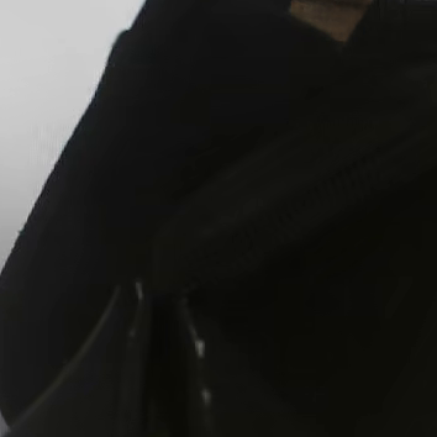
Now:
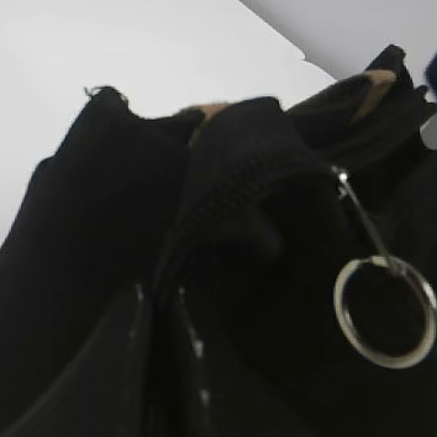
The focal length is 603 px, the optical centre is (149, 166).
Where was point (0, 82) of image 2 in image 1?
out of view
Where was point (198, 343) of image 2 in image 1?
on the gripper
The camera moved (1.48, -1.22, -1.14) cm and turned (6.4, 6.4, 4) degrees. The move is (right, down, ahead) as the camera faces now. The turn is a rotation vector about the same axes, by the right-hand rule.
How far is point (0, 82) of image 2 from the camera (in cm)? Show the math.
Match in image 1: out of view, so can't triangulate
Depth by eye ≈ 43.9 cm
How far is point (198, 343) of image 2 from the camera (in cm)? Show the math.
Match in image 1: it moves with the camera, so can't triangulate
Depth by eye ≈ 9.2 cm
